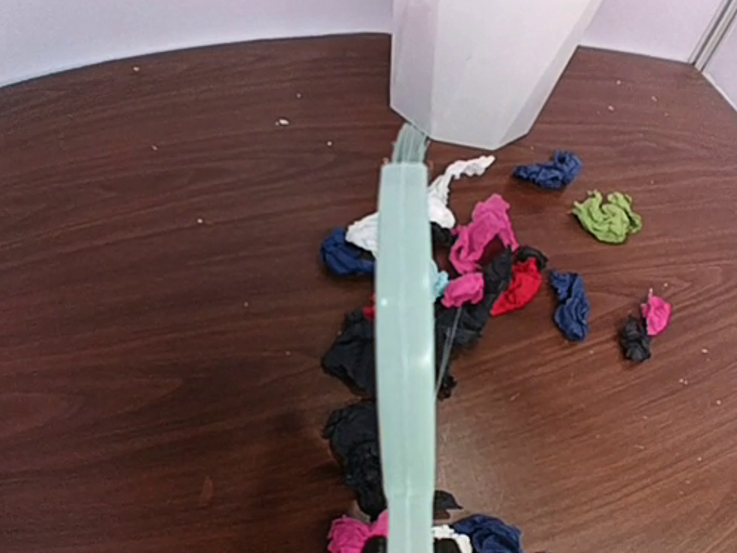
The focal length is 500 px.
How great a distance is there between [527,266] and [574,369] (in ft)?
0.292

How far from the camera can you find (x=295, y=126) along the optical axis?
0.471 metres

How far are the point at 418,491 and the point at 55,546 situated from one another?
0.289 metres

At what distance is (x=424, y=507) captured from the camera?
8.2 cm

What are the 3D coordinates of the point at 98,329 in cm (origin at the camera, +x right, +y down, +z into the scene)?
(-19.7, 3.6, 32.7)

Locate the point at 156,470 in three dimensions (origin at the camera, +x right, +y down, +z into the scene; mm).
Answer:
(-135, 119, 278)

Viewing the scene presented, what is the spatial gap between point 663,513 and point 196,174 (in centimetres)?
46.8

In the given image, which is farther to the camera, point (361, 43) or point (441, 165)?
point (361, 43)

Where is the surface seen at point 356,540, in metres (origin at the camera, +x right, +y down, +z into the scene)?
(-0.008, 0.139, 0.239)

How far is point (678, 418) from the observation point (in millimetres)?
331

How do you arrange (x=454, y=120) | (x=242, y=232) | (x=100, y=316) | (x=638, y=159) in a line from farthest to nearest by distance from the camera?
(x=638, y=159) → (x=454, y=120) → (x=242, y=232) → (x=100, y=316)

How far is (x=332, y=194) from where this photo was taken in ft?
1.386

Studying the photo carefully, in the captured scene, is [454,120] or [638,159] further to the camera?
[638,159]

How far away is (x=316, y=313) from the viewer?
1.165 ft

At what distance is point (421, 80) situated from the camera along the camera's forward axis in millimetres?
437

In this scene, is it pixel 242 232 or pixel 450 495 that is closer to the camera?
pixel 450 495

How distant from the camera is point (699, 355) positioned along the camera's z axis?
14.47 inches

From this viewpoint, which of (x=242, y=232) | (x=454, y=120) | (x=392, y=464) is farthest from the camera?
(x=454, y=120)

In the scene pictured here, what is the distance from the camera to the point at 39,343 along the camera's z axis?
31.5 centimetres

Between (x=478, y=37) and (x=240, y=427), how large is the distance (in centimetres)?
34.6

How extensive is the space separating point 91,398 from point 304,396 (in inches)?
5.88

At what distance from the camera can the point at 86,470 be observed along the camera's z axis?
271mm

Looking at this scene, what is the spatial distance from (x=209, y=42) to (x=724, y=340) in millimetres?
662
